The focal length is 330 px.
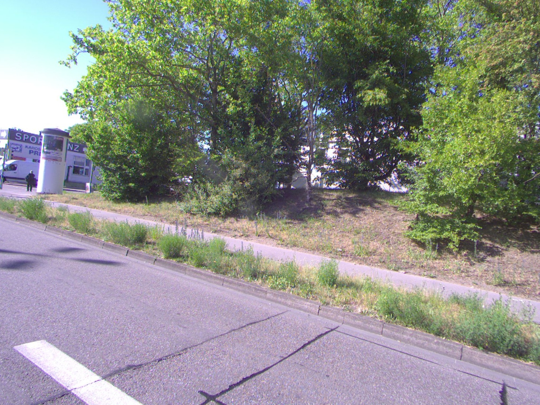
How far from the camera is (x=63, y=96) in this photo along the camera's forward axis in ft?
80.9

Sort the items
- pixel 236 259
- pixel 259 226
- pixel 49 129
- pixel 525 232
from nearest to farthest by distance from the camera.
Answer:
1. pixel 236 259
2. pixel 525 232
3. pixel 259 226
4. pixel 49 129

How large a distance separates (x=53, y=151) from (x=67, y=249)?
16744 millimetres

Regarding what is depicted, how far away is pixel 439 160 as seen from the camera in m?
9.16

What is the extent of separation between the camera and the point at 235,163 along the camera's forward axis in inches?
567

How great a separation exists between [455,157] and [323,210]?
5558mm

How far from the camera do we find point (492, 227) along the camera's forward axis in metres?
10.3

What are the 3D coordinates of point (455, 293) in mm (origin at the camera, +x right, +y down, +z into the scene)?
(3913, 1840, 6798)

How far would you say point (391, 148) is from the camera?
1214 centimetres

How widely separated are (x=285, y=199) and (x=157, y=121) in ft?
30.5

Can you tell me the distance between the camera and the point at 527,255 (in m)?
8.66

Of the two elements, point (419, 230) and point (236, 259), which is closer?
point (236, 259)

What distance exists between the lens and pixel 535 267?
8186mm

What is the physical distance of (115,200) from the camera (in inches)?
701

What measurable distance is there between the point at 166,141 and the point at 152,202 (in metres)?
3.08

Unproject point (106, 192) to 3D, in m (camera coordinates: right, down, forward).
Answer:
(-8.67, -0.48, 18.15)

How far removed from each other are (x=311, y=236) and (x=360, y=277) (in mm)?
4896

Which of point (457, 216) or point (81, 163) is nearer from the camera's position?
point (457, 216)

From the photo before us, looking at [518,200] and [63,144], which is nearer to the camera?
[518,200]

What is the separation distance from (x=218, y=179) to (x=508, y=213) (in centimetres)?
1077

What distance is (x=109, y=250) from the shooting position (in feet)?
27.4

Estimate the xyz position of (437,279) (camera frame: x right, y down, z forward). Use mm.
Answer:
(4145, 1838, 7975)

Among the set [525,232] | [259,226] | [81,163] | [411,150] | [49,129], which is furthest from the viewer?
[81,163]
